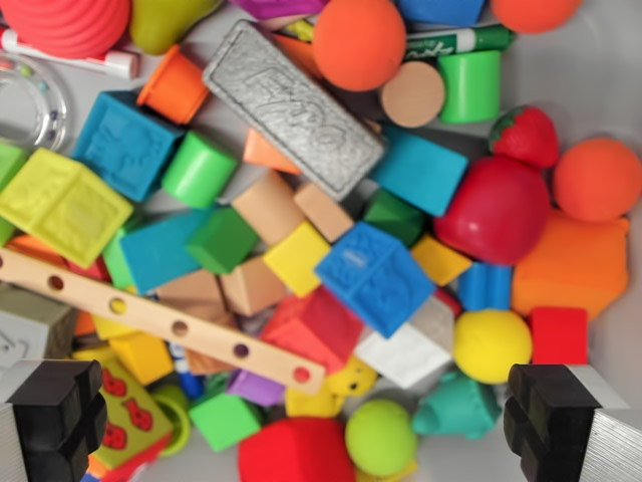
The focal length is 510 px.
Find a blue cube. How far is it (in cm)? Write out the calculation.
Position in the image: (373, 278)
Endpoints: (340, 240), (413, 313)
Apparent size = sqrt((413 - 340)^2 + (313 - 240)^2) = 103 px
Actual size ≈ 7.5 cm
Depth = focal length * actual size / apparent size = 510 * 7.5 / 103 = 37.1 cm
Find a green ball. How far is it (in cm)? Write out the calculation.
Position in the image: (381, 437)
Endpoints: (345, 440), (417, 440)
Apparent size = 417 - 345 = 72 px
Actual size ≈ 6.1 cm
Depth = focal length * actual size / apparent size = 510 * 6.1 / 72 = 43.2 cm
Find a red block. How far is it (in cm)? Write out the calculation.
Position in the image: (296, 452)
Endpoints: (238, 449), (346, 449)
Apparent size = 346 - 238 = 108 px
Actual size ≈ 9.5 cm
Depth = focal length * actual size / apparent size = 510 * 9.5 / 108 = 44.9 cm
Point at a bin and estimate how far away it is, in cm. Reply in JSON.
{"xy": [602, 70], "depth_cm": 38.1}
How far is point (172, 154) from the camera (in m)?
0.377
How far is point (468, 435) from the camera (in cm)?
42.4
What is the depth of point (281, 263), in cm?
38.3
